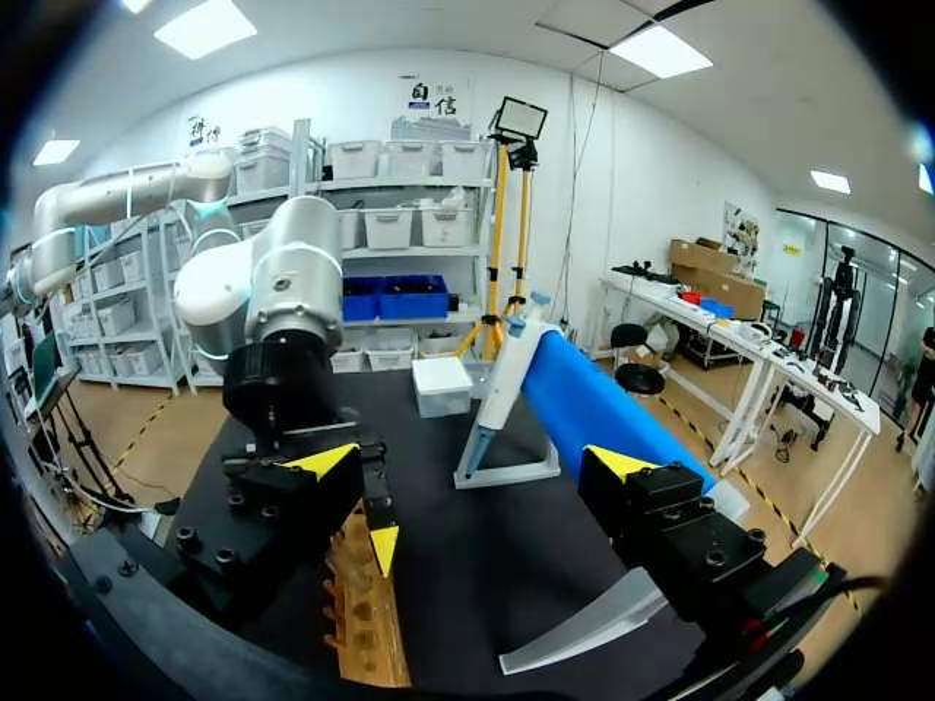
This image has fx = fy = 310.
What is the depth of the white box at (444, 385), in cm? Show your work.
Real size ≈ 10.5 cm
Edge pixels: (416, 390), (471, 382)
Size in the image = sqrt((471 - 416)^2 + (390 - 382)^2) = 56 px
Distance from the camera = focal length * real size / size in the image = 310 * 10.5 / 56 = 58.1 cm
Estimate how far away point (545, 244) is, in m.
2.435
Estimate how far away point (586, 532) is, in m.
0.338
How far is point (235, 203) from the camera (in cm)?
133.2
